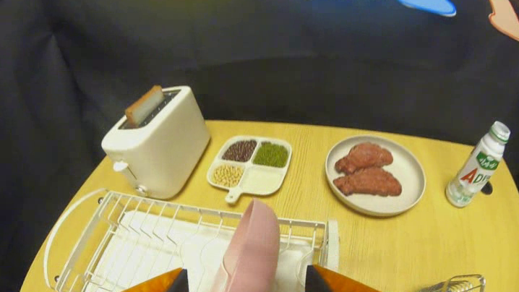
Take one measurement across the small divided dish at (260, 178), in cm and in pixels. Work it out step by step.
Actual size ≈ 18.8 cm
Opposite edges: (206, 177), (292, 154)
Size in the image = √((292 - 206)² + (177 - 154)²) = 89 px
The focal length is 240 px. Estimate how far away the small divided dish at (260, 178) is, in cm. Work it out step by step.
Depth = focal length · actual size / size in the image = 240 · 18.8 / 89 = 50.7 cm
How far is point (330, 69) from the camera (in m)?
0.493
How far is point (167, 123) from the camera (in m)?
0.419
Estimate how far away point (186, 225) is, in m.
0.399
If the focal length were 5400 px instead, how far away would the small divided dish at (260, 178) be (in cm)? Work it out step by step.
Depth = focal length · actual size / size in the image = 5400 · 18.8 / 89 = 1140.7 cm
